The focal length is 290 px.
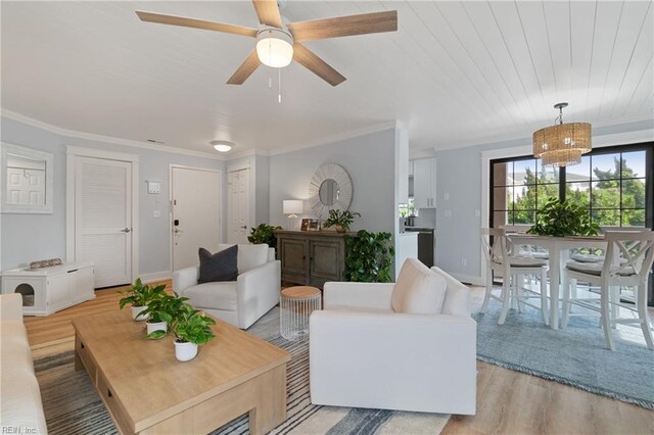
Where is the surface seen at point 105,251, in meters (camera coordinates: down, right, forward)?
(0.52, -3.36, 4.40)

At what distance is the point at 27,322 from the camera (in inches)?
121

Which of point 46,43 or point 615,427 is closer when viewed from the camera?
point 615,427

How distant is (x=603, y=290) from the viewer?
2.48 meters

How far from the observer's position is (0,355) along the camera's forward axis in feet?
4.70

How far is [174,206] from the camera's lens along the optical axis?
515 centimetres

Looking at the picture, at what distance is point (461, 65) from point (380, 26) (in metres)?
1.31

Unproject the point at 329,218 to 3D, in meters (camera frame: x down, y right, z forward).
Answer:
(0.01, 0.04, 4.37)

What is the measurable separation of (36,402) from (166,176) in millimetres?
4500

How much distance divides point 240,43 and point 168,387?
2.12 meters

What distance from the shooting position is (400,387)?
1562 mm

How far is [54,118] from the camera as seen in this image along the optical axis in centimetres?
358

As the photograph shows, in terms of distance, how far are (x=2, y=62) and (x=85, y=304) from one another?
9.00 feet

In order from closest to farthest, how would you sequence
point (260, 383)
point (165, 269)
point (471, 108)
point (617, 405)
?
point (260, 383) < point (617, 405) < point (471, 108) < point (165, 269)

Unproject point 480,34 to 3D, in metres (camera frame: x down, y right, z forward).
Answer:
(-1.23, 1.03, 1.94)

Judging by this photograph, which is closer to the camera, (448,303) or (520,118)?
(448,303)

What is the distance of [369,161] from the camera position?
13.2 feet

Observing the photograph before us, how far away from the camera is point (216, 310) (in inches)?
109

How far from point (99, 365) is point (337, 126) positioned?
343 centimetres

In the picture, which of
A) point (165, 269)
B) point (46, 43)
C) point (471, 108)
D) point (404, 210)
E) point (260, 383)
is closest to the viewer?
point (260, 383)

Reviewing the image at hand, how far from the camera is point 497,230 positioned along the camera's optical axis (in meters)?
3.07

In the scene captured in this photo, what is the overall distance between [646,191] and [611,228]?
78cm
